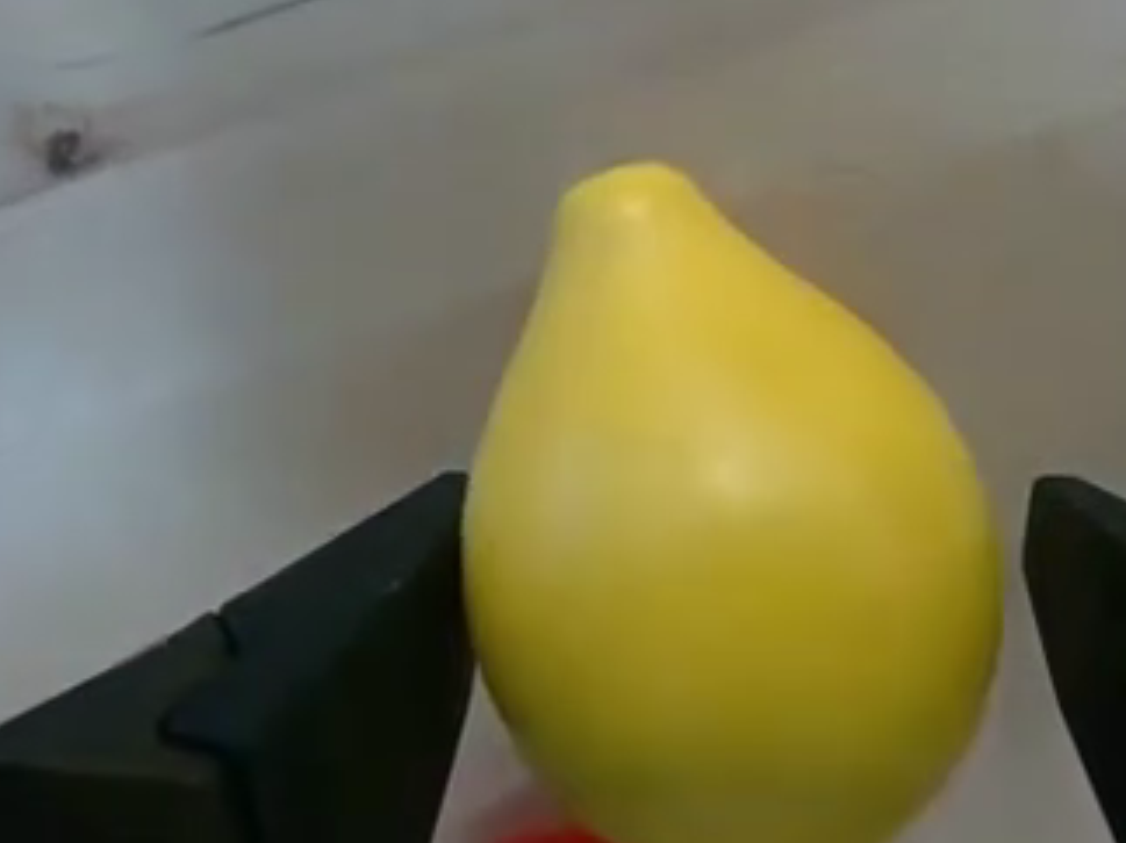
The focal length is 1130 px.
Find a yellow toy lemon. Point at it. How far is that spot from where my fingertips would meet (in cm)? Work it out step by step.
Where the fingertips would meet: at (783, 535), depth ≈ 11.0 cm
Yellow toy lemon: at (733, 576), depth ≈ 8.4 cm
Forward = object depth − fingertip depth = 8.4 − 11.0 = -2.6 cm
Right of the fingertips ≈ -0.6 cm
Down from the fingertips ≈ -0.1 cm
Distance = √(forward² + right² + down²) = √((-2.6)² + (-0.6)² + (-0.1)²) = 2.7 cm
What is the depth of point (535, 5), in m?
0.10
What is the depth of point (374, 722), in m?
0.08
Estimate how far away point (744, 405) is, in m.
0.09
